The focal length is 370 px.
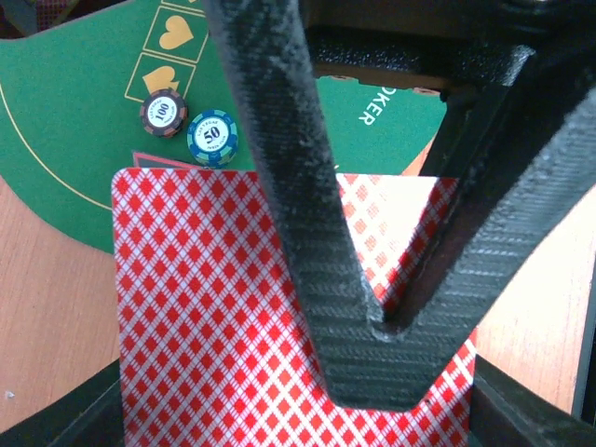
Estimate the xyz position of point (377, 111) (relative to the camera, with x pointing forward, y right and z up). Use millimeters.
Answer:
(278, 63, 87)

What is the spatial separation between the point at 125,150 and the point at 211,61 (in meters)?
0.10

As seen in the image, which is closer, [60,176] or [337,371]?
[337,371]

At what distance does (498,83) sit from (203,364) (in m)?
0.08

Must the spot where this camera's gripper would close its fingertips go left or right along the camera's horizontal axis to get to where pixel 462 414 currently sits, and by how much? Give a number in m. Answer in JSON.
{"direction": "right", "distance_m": 0.029}

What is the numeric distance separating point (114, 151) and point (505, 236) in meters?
0.33

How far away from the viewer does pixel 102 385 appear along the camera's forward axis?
0.07 metres

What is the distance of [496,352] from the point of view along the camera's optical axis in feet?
0.81

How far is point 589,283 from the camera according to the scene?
24.2 centimetres

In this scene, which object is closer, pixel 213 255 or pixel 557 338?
pixel 213 255

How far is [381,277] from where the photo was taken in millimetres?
61

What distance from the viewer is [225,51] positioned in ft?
0.12

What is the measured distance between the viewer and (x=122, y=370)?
0.06 m

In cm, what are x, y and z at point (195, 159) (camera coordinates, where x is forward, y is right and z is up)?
(29.7, -8.1, 5.4)

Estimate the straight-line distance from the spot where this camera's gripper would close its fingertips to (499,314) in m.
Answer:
0.21

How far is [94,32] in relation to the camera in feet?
1.08

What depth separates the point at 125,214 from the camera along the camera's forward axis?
6.0 cm

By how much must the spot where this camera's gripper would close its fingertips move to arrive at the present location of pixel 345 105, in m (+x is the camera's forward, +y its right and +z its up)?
(0.187, 0.038, 0.127)

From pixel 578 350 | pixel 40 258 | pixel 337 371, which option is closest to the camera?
pixel 337 371

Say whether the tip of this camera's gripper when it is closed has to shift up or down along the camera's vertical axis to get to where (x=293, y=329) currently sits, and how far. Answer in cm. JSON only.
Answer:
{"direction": "up", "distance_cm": 1.6}

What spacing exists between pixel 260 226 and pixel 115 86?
323mm

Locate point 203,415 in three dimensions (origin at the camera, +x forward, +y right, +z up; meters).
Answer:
(0.064, -0.016, -0.034)

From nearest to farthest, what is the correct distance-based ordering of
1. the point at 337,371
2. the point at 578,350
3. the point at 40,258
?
the point at 337,371 < the point at 578,350 < the point at 40,258

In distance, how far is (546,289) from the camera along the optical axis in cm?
24.6

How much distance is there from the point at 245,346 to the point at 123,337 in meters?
0.02

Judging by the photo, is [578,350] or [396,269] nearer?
[396,269]

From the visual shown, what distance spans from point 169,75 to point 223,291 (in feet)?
0.99
